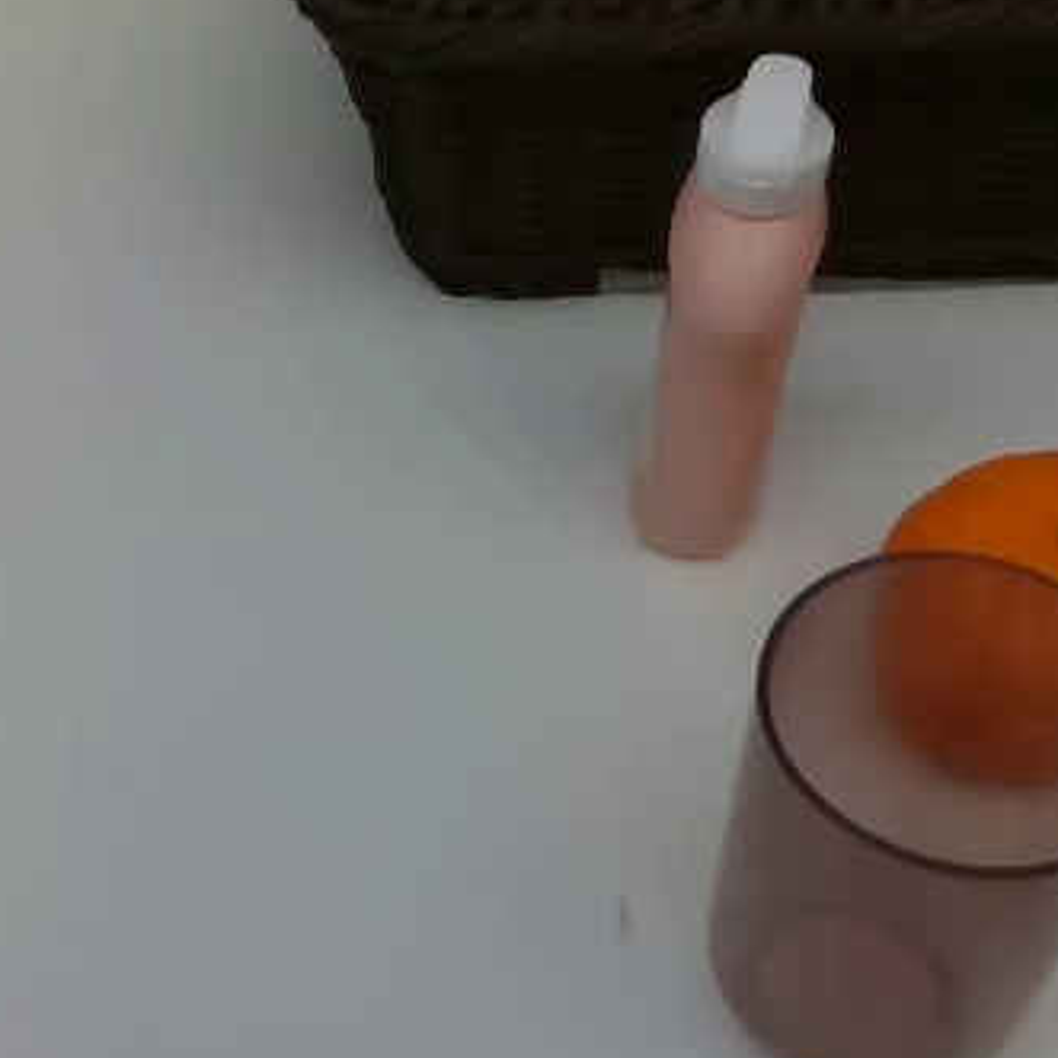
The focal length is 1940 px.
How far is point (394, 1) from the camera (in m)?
0.454
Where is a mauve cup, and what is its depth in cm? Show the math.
Location: (957, 755)
Edges: (757, 1037), (1051, 584)
Size in pixels = sqrt((1051 - 757)^2 + (1037 - 584)^2) = 540 px
Physical size: about 10.8 cm
Distance = focal length * physical size / size in pixels = 1940 * 10.8 / 540 = 38.8 cm
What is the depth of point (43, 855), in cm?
43.7
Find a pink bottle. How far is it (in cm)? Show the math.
Location: (752, 209)
Edges: (670, 290), (797, 323)
Size in pixels = sqrt((797 - 670)^2 + (323 - 290)^2) = 131 px
Physical size: about 2.9 cm
Distance = focal length * physical size / size in pixels = 1940 * 2.9 / 131 = 42.9 cm
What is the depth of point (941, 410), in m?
0.518
